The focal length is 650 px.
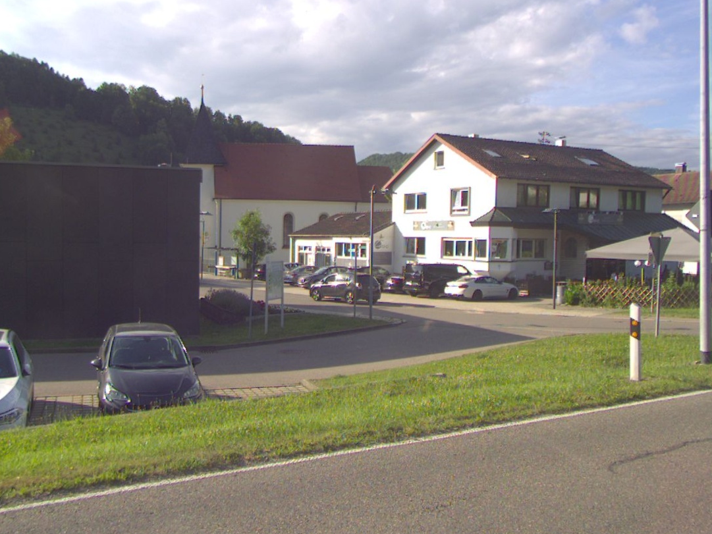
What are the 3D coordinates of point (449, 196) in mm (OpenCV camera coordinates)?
(6064, -4496, 44595)

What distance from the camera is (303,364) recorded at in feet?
53.2

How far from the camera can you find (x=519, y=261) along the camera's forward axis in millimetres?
43272

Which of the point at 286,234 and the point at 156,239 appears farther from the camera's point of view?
the point at 286,234

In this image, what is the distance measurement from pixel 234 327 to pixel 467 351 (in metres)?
9.66

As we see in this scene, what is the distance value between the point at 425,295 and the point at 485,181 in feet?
29.0

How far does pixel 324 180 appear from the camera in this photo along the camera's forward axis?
73.2 metres

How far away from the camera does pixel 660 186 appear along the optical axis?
6064 cm

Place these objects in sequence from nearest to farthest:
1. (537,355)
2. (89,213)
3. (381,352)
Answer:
(537,355), (381,352), (89,213)

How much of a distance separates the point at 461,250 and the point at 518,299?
9345 mm

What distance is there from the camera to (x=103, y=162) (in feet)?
68.2

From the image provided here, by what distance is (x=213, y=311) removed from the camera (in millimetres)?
26435

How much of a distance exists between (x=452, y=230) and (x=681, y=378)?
34.8 metres

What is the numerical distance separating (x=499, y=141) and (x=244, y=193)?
103ft

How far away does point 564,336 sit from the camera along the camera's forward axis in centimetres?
1779

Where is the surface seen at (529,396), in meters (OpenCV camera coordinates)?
(1.98, 1.44, 7.93)

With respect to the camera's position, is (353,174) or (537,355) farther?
(353,174)

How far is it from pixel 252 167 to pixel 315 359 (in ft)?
189

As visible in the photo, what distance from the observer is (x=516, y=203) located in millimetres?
42681

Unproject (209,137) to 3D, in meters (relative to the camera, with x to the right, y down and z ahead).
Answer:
(-16.59, -14.21, 72.09)

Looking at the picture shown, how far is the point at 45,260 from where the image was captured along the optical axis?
2019 centimetres

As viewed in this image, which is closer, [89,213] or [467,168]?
[89,213]

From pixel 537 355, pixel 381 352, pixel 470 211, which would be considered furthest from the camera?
pixel 470 211
